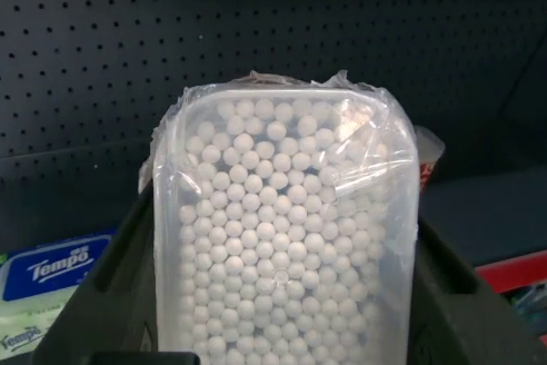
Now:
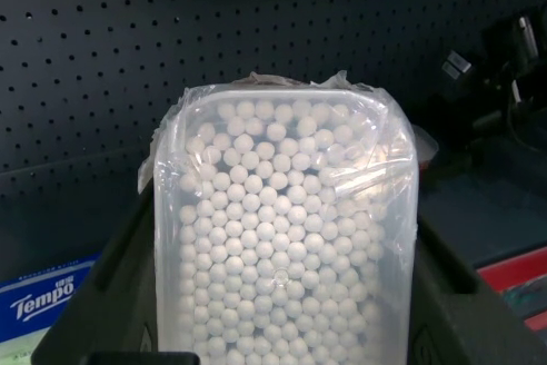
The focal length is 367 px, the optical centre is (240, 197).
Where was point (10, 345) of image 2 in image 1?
[25, 302]
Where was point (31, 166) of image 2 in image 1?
[53, 150]
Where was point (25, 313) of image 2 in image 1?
[40, 275]
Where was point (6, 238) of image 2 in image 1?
[25, 215]
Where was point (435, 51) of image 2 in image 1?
[443, 61]
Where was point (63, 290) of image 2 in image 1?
[78, 258]
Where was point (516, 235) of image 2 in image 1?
[519, 237]
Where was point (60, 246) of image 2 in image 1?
[75, 224]
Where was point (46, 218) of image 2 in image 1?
[63, 199]
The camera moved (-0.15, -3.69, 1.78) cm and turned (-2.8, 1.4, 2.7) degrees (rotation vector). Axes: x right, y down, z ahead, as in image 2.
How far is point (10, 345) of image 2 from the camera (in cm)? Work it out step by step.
Match in image 1: (25, 302)
Lens distortion: small
Without the rotation = (25, 302) rotated by (2.8, -1.4, -2.7) degrees = (21, 294)
Parallax in y = 294 - 345 = -51 px
Pixels from centre = 294 - 197 = 97 px
Depth = (focal length * move down - pixels from centre * move ahead) / parallax = (367 * (-3.69) - 97 * 1.78) / (-51) = (-1354.23 - 172.66) / (-51) = -1526.89 / (-51) = 29.9 cm
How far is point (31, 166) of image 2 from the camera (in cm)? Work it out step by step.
Match in image 1: (53, 150)
Lens distortion: small
Without the rotation = (53, 150) rotated by (2.8, -1.4, -2.7) degrees = (38, 140)
Parallax in y = 140 - 166 = -26 px
Pixels from centre = 140 - 197 = -57 px
Depth = (focal length * move down - pixels from centre * move ahead) / parallax = (367 * (-3.69) - (-57) * 1.78) / (-26) = (-1354.23 - (-101.46)) / (-26) = -1252.77 / (-26) = 48.2 cm
